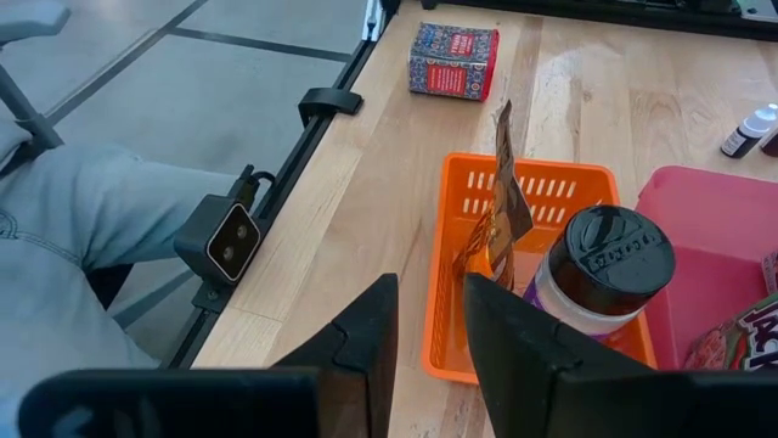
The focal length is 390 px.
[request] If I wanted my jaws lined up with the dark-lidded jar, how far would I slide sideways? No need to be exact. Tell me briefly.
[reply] Around 70 mm to the right.
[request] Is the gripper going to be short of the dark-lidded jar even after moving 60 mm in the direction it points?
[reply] nope
